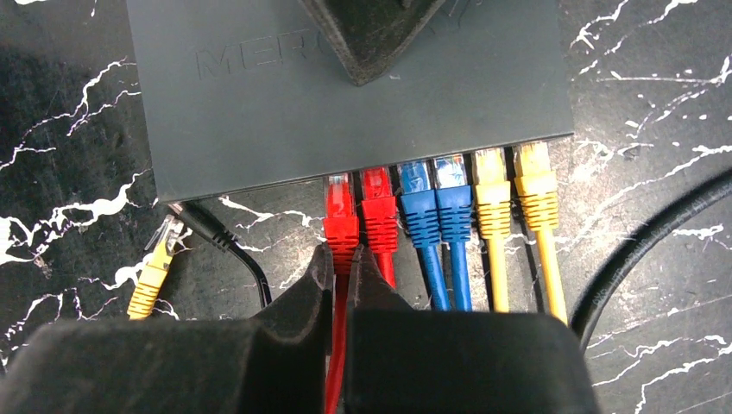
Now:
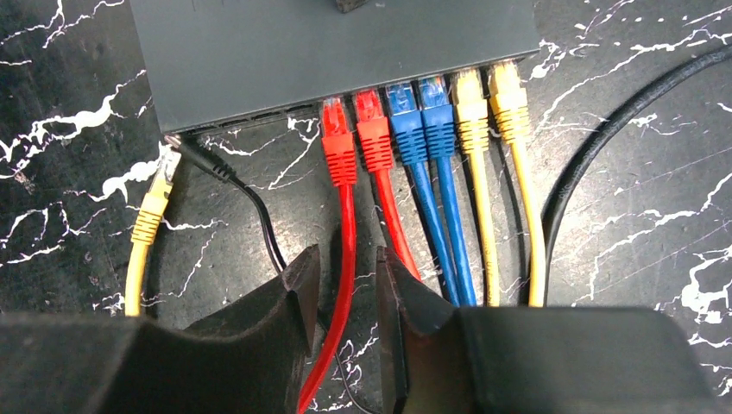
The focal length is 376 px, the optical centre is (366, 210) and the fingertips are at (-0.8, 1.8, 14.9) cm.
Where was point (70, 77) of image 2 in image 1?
[90, 164]
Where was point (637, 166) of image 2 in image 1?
[697, 283]
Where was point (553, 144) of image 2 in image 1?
[595, 255]
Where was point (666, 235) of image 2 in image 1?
[731, 367]
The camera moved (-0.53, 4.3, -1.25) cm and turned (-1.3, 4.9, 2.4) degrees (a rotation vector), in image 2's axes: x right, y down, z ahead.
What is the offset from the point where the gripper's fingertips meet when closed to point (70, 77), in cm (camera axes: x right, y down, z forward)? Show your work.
Match in image 1: (90, 164)
Lens distortion: small
With the camera's turn undone = (90, 164) rotated by (1.3, -4.9, -2.4) degrees = (34, 165)
Shift in y = 165 − 77 = 88 px
Pixels from centre = 165 − 210 = -45 px
Depth = (focal length × move down − pixels from centre × move ahead) / shift = (376 × 4.3 − (-45) × (-1.25)) / 88 = (1616.8 − 56.25) / 88 = 1560.55 / 88 = 17.7 cm
Right of the camera ≈ -14.2 cm
Down from the camera ≈ -6.4 cm
From the fingertips = (right, down, depth) − fingertips = (-14.2, -6.4, 17.7) − (-0.8, 1.8, 14.9) = (-13.4, -8.2, 2.8) cm
Would closing now pinch that exact spot? no
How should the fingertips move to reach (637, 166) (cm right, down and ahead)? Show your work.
Match in image 1: (697, 283)
Lens distortion: small
With the camera's turn undone = (697, 283) rotated by (1.3, -4.9, -2.4) degrees = (645, 257)
Shift in y = 257 − 166 = 91 px
Pixels from centre = 257 − 210 = 47 px
Depth = (focal length × move down − pixels from centre × move ahead) / shift = (376 × 4.3 − 47 × (-1.25)) / 91 = (1616.8 − (-58.75)) / 91 = 1675.55 / 91 = 18.4 cm
Right of the camera ≈ 13.4 cm
Down from the camera ≈ -2.2 cm
From the fingertips = (right, down, depth) − fingertips = (13.4, -2.2, 18.4) − (-0.8, 1.8, 14.9) = (14.2, -4.0, 3.5) cm
Would closing now pinch that exact spot? no
